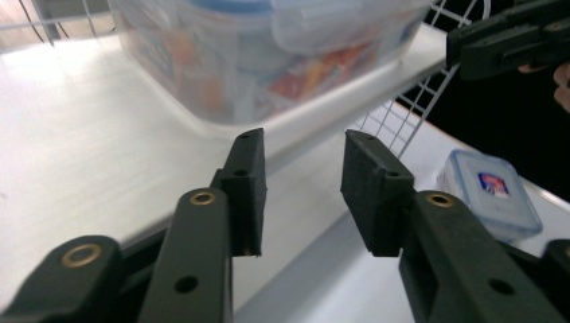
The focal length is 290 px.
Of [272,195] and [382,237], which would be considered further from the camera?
[272,195]

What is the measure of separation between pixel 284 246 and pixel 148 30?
243 millimetres

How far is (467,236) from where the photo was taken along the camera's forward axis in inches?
2.45

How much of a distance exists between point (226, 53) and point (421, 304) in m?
0.099

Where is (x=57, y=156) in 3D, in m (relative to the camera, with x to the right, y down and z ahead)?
(-0.094, -0.002, 0.119)

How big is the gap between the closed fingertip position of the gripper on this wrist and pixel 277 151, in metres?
0.035

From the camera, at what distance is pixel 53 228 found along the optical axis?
9.2 centimetres

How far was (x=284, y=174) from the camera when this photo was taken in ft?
1.254

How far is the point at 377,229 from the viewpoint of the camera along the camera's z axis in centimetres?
8.9

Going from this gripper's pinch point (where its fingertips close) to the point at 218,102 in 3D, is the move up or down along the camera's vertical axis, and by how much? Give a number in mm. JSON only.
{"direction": "up", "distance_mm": 27}

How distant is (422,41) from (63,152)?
28.1 cm

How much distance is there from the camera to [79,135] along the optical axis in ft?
0.422

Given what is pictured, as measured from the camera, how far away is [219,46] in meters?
0.105

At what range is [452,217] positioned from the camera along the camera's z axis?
6.8 centimetres

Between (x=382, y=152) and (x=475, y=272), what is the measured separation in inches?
1.92

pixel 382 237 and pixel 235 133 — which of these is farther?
pixel 235 133

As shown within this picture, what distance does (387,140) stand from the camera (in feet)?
1.592

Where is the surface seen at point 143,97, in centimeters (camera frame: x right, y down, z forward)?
(-7.4, -3.4, 15.2)

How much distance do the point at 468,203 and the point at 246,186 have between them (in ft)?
1.178

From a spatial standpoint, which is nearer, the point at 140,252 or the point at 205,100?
the point at 140,252

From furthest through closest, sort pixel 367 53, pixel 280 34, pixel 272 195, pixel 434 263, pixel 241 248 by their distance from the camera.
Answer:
pixel 272 195
pixel 367 53
pixel 280 34
pixel 241 248
pixel 434 263

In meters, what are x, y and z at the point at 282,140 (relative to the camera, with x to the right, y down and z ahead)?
(-0.001, -0.011, 0.147)

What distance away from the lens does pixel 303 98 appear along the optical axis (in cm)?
15.7

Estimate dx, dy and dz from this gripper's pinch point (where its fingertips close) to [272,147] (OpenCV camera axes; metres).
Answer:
(-0.016, -0.009, 0.031)

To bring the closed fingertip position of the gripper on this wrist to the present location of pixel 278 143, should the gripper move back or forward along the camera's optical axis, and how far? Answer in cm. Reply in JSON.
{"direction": "forward", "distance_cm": 3.3}

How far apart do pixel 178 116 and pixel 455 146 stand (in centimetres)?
50.5

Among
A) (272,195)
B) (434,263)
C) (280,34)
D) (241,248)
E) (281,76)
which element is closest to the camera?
(434,263)
